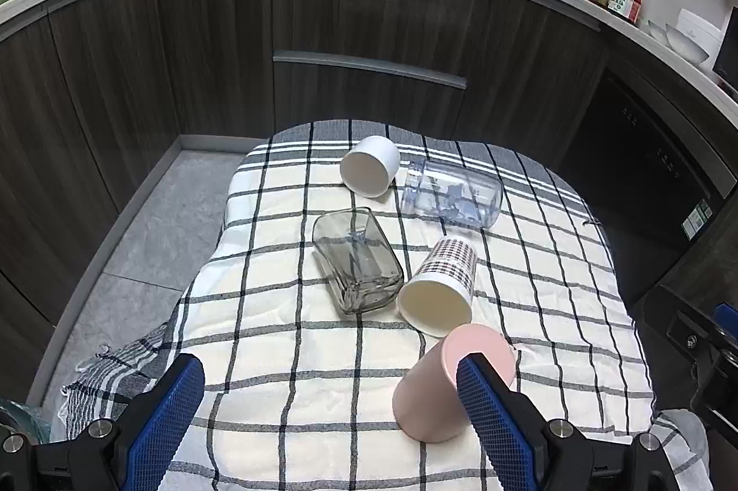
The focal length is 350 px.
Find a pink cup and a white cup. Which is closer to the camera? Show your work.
Pink cup: pixel (430, 414), depth ≈ 23.4 cm
White cup: pixel (370, 165), depth ≈ 41.6 cm
Comparison: 23.4 < 41.6
Closer: pink cup
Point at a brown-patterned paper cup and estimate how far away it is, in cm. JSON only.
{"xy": [436, 301], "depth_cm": 30.9}
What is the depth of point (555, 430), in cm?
6.6
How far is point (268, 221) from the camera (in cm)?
41.5
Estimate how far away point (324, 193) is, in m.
0.452
